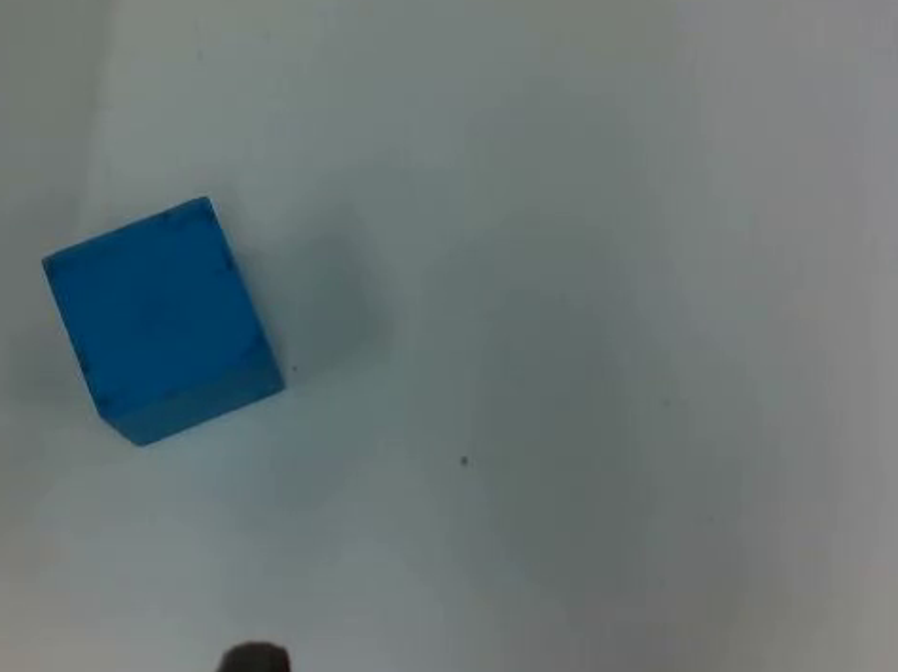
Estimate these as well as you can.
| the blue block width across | 5cm |
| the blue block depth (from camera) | 31cm |
